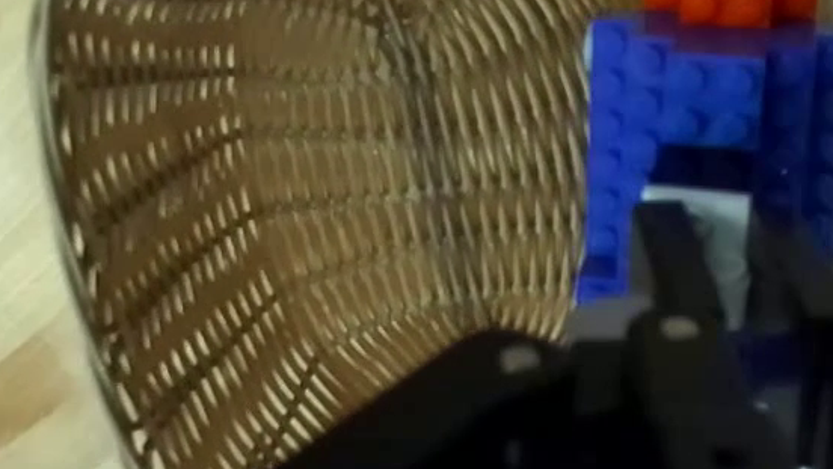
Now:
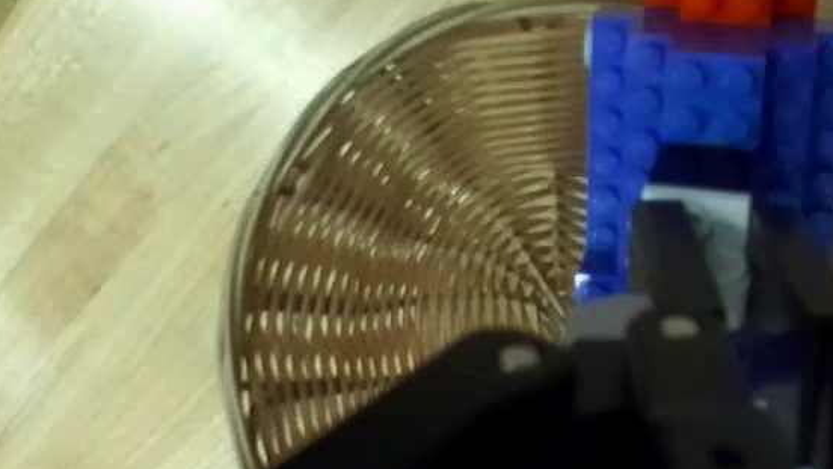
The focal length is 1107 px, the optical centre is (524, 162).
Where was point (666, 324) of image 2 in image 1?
on the gripper
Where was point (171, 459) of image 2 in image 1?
[12, 260]
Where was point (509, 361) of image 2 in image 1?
on the gripper
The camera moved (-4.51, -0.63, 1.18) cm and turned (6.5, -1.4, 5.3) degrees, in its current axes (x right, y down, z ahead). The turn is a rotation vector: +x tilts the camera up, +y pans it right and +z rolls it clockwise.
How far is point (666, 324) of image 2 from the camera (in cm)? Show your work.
Same point in image 1: it moves with the camera, so can't triangulate
Depth by eye ~ 12.7 cm
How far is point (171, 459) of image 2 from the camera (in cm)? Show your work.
Same point in image 1: (12, 260)
Lens distortion: small
Without the rotation = (12, 260) rotated by (-6.5, 1.4, -5.3) degrees = (52, 433)
Parallax in x = 52 - 171 = -119 px
Pixels from centre = 52 - 524 = -472 px
Depth = (focal length * move right - pixels from centre * move ahead) / parallax = (1107 * (-4.51) - (-472) * 1.18) / (-119) = (-4992.57 - (-556.96)) / (-119) = -4435.61 / (-119) = 37.3 cm
